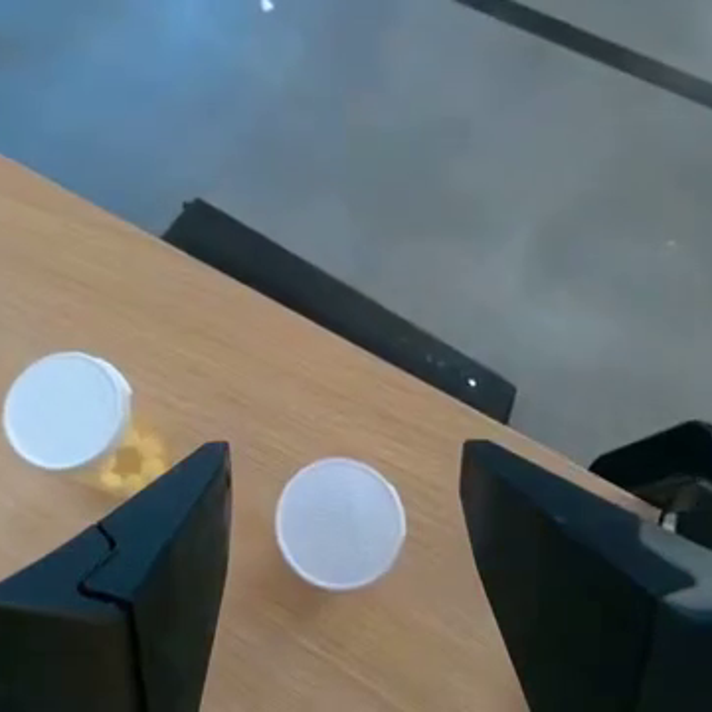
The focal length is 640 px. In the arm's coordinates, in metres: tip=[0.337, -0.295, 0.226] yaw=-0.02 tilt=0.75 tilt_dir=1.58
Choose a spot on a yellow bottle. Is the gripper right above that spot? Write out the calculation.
Yellow bottle: at (72, 416)
Going straight down, the gripper lands at: (340, 531)
Error right in the image ~ -0.058 m
Error up in the image ~ 0.016 m
Image right, in the arm's axes = (cos(yaw), sin(yaw)) = (cos(-0.02), sin(-0.02)) = (1.000, -0.020)
Image up, in the arm's axes = (-sin(yaw), cos(yaw)) = (0.020, 1.000)
Move = error right * image right + error up * image up = -0.058 * (1.000, -0.020) + 0.016 * (0.020, 1.000) = (-0.058, 0.017) m
Goal = tip + move = (0.337, -0.295) + (-0.058, 0.017) = (0.279, -0.278) m
Length of the move = sqrt((-0.058)**2 + 0.017**2) = 0.060 m
Lined up (within 0.02 m)? 0.060 >= 0.02, so no
